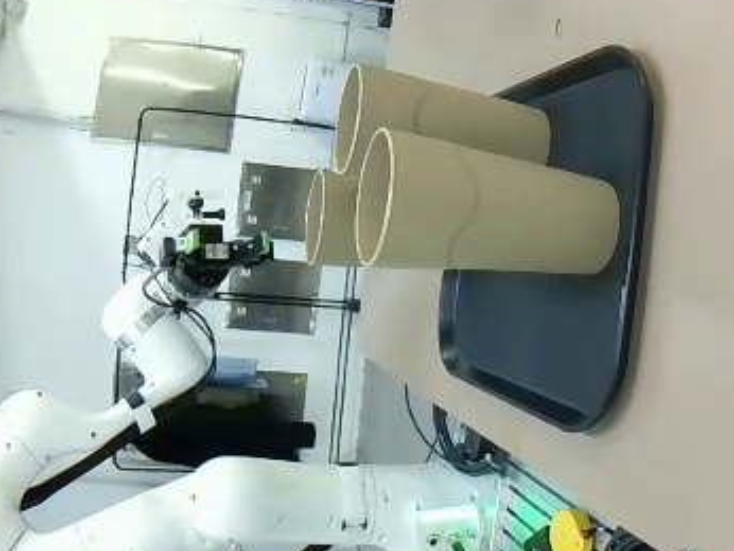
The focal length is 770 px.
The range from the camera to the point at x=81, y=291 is 417cm.
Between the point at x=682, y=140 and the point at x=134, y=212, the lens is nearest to the point at x=682, y=140.
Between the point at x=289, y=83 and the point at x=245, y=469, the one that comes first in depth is the point at x=245, y=469.
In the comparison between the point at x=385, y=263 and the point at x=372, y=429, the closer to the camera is the point at x=385, y=263.
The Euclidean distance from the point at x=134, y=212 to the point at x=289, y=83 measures 114cm.
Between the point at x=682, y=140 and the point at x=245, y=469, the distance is 66cm.
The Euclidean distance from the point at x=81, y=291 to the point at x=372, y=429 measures 183cm.
